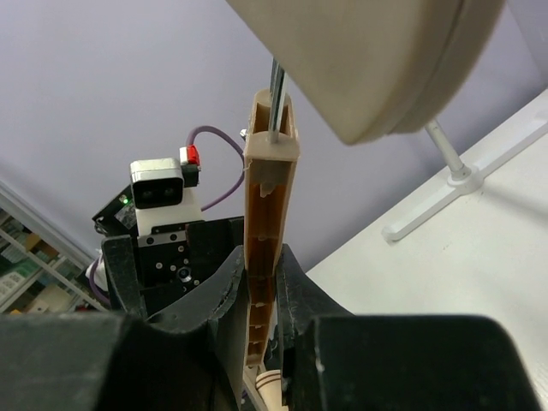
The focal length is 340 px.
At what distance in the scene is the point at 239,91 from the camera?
687mm

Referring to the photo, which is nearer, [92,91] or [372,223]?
[92,91]

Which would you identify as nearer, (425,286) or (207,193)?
(425,286)

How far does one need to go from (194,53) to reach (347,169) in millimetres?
400

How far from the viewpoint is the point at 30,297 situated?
2249mm

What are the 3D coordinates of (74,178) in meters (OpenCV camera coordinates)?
(-0.441, -0.064, 0.734)

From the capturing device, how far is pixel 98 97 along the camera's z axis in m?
0.676

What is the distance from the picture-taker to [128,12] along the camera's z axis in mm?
625

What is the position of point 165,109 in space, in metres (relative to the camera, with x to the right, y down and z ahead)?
(-0.226, -0.202, 0.692)

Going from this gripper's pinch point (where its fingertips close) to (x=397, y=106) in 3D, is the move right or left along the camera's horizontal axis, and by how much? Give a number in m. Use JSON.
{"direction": "right", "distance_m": 0.029}

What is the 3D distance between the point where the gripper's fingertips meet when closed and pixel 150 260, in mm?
182

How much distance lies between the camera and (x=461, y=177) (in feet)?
2.058

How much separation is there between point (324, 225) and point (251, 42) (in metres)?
0.430

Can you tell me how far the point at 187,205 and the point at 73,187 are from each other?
56.1cm

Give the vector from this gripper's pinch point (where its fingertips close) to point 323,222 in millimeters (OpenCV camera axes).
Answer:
(118, 15, 660)

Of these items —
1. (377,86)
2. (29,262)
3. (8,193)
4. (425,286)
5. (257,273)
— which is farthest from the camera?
(29,262)

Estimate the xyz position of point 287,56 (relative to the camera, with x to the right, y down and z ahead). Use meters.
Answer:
(0.003, -0.033, 0.073)

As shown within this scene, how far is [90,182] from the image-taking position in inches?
29.08

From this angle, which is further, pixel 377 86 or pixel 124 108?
pixel 124 108

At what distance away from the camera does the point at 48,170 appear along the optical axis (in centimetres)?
72.5

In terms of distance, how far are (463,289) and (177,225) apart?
1.362 ft

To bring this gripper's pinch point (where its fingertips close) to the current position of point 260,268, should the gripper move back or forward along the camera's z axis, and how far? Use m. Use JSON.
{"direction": "back", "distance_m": 0.027}

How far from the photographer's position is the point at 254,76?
0.679 meters

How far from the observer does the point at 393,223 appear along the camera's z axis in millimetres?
681

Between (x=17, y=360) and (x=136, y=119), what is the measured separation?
0.741 m

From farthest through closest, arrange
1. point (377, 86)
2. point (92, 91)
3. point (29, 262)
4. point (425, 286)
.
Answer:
point (29, 262)
point (92, 91)
point (425, 286)
point (377, 86)

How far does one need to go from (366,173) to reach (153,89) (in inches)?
19.21
